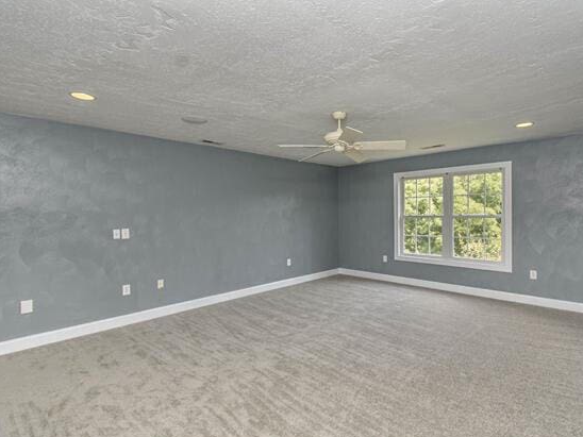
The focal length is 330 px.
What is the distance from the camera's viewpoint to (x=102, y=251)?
4.06 meters

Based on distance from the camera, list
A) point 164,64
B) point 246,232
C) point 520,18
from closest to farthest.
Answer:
point 520,18, point 164,64, point 246,232

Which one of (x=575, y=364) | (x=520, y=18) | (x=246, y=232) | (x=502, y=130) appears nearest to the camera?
(x=520, y=18)

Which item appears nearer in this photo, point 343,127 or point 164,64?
point 164,64

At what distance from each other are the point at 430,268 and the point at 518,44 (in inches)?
174

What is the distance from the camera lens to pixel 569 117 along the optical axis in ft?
11.6

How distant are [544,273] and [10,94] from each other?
257 inches

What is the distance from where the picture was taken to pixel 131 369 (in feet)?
9.81

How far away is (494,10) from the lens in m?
1.64

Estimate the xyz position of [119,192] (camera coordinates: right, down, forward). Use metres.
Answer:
(-2.15, -0.32, 4.19)

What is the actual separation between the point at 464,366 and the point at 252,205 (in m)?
3.87

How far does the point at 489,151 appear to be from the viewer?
16.7 feet

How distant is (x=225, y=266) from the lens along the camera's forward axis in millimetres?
5243

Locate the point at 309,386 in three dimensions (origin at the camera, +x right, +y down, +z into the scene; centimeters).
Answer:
(14, 134, 262)

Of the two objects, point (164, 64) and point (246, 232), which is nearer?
point (164, 64)

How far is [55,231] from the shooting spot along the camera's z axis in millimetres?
3719

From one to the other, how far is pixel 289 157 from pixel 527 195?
382 cm

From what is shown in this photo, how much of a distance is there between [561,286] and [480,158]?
217 centimetres

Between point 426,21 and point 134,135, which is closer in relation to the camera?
point 426,21

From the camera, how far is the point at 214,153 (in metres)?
5.15

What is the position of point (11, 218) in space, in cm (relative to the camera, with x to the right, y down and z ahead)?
(-285, 0, 345)

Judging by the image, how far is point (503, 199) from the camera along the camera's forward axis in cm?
495

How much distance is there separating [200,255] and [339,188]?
3535 millimetres
